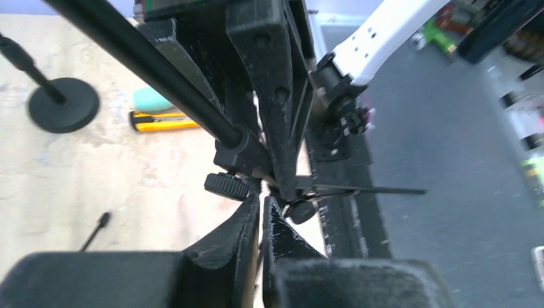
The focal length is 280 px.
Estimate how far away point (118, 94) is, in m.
0.520
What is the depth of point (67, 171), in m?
0.450
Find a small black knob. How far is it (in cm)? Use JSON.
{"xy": [223, 184], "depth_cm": 13.3}
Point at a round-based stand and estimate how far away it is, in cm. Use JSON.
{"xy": [63, 117], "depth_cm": 46.8}
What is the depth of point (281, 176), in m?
0.168
